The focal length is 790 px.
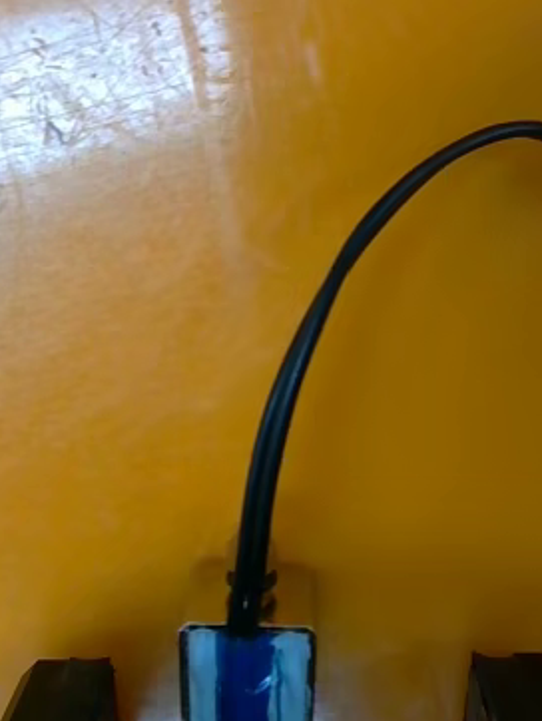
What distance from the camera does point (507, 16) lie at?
85mm

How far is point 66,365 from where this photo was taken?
0.322 ft

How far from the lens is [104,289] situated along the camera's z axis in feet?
0.31

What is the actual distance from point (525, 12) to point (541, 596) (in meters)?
0.07

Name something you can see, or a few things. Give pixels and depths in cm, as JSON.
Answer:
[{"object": "black lead", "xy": [305, 351], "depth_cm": 8.9}]

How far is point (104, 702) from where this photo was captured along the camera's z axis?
102 mm

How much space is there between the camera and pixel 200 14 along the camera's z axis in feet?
0.28

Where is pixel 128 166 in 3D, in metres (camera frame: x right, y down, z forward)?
(-0.017, -0.023, 0.091)

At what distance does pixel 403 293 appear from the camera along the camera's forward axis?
0.09m

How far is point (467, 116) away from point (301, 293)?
28 millimetres

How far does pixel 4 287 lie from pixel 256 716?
59 mm

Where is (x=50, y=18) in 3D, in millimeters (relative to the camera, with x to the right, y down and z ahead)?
(-25, -39, 88)

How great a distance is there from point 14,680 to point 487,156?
3.66 inches

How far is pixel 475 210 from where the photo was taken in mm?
91

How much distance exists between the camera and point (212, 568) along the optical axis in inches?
4.11
